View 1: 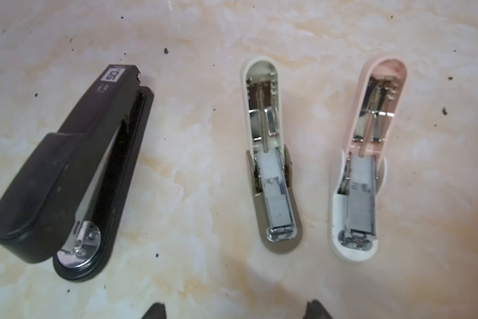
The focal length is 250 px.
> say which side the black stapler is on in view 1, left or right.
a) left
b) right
a
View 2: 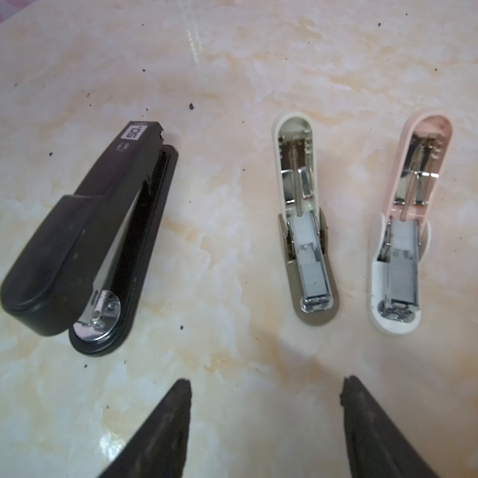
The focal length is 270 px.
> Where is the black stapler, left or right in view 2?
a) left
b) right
a
